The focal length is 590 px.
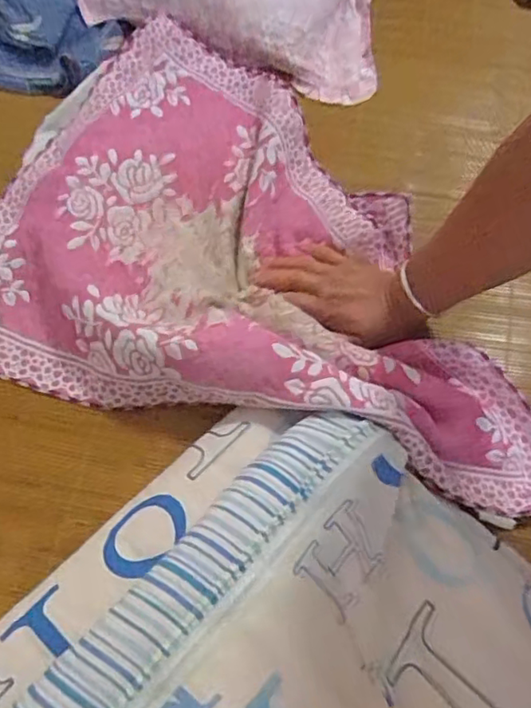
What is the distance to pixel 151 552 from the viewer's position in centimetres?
44.6

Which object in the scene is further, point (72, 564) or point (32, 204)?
point (32, 204)

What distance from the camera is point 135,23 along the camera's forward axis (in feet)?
2.375

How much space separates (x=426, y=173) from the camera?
0.657 meters

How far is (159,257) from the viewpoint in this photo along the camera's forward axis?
0.561 metres

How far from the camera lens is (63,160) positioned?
2.052 ft

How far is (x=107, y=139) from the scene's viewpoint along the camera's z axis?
63.9 cm

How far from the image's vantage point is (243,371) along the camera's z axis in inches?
18.80

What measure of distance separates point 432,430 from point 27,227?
0.424 meters

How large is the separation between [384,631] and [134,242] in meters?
0.420

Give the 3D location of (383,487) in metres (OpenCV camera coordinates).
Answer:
(0.088, 0.101, 0.439)

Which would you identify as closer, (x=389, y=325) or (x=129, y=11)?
(x=389, y=325)

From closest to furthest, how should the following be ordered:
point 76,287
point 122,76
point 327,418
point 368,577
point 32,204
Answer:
1. point 368,577
2. point 327,418
3. point 76,287
4. point 32,204
5. point 122,76

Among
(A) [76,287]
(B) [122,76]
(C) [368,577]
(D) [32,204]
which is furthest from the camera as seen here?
(B) [122,76]

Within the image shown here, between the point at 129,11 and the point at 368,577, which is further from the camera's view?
the point at 129,11

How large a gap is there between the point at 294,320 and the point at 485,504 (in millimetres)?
224

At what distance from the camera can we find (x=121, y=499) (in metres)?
0.502

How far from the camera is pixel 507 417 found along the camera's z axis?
546 millimetres

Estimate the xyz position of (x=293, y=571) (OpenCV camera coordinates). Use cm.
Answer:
(1.9, 15.1, 40.2)

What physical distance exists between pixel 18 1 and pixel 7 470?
0.548 m

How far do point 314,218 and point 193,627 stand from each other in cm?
40.2

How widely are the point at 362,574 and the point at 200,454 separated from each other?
16.1 centimetres

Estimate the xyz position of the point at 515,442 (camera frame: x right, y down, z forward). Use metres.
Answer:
(0.226, 0.082, 0.535)
